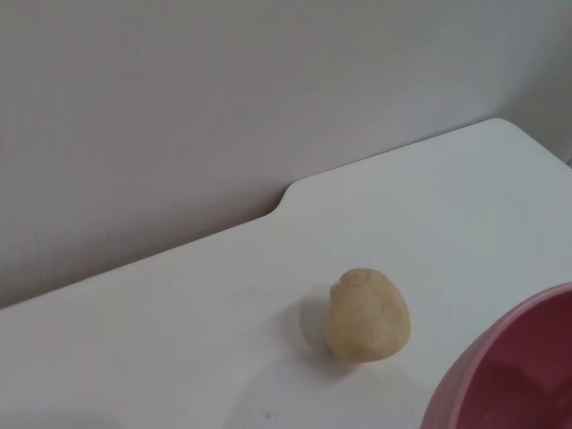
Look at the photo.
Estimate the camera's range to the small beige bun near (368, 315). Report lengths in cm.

34.1 cm

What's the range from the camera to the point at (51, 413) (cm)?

29.1 cm

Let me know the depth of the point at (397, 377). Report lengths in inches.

14.7 in

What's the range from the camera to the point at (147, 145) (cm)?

33.9 cm

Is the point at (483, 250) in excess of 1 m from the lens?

no

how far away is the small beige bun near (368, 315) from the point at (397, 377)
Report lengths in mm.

63 mm

